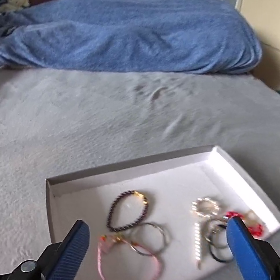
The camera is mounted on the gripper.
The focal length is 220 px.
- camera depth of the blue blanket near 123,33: 826 millimetres.
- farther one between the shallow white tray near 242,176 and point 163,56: Point 163,56.
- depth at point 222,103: 642 millimetres.
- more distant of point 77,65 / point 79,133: Point 77,65.
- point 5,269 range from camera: 186 millimetres.
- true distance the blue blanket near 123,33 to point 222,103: 502 millimetres.
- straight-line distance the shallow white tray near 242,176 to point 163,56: 692 millimetres.
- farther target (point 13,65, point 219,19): Point 219,19.
